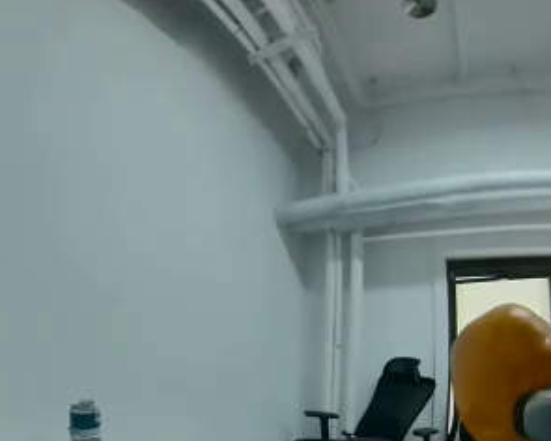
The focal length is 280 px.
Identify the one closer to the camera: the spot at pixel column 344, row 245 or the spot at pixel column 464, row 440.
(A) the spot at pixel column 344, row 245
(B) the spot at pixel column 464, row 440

(B) the spot at pixel column 464, row 440

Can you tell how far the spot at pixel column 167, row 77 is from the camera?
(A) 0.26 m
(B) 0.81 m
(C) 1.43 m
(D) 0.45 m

(C) 1.43 m

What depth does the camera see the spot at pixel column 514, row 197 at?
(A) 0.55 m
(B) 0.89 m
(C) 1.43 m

(C) 1.43 m

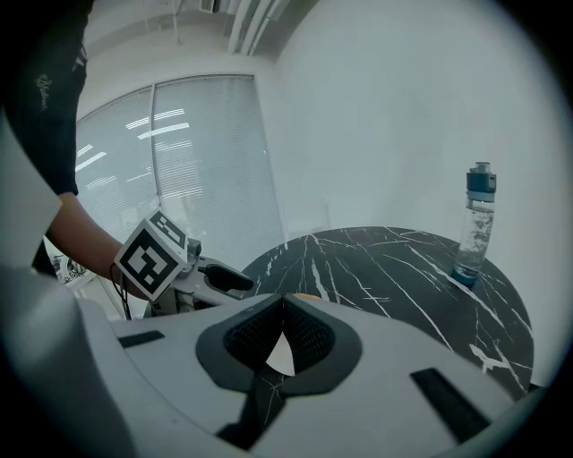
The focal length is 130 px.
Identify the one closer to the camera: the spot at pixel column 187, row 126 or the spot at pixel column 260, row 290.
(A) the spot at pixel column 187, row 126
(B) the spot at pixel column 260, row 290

(B) the spot at pixel column 260, row 290

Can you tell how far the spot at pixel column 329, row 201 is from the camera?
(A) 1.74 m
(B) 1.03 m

(B) 1.03 m

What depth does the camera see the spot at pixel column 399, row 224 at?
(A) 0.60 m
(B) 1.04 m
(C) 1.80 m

(A) 0.60 m

